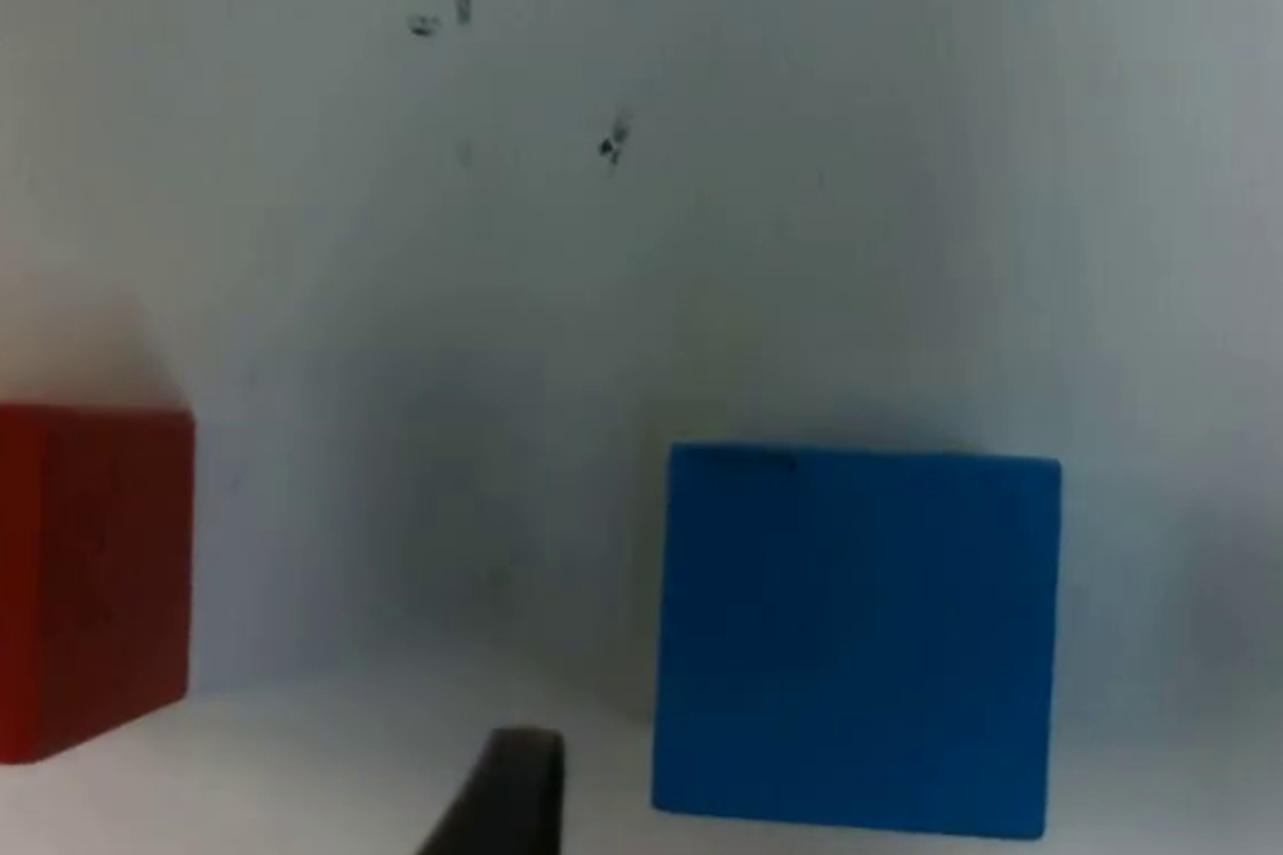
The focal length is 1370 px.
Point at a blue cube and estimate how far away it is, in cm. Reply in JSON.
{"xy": [855, 639], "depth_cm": 17.6}
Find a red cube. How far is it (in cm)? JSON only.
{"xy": [39, 578], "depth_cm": 18.8}
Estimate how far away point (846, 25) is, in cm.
22.6
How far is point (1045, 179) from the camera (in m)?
0.223
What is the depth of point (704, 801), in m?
0.178
